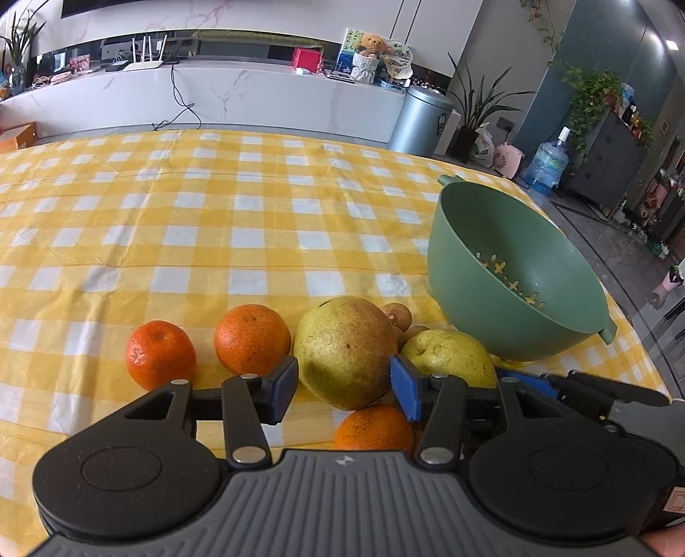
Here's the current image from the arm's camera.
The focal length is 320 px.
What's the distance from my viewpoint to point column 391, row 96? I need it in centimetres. Looks like 149.2 centimetres.
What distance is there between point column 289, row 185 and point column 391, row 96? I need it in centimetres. I'd say 148.6 centimetres.
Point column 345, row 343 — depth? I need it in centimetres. Approximately 15.8 centimetres.
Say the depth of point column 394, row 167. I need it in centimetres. Around 47.2 centimetres.
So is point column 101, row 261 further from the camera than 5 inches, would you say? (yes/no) Yes.
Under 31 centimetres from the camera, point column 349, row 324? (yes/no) Yes.
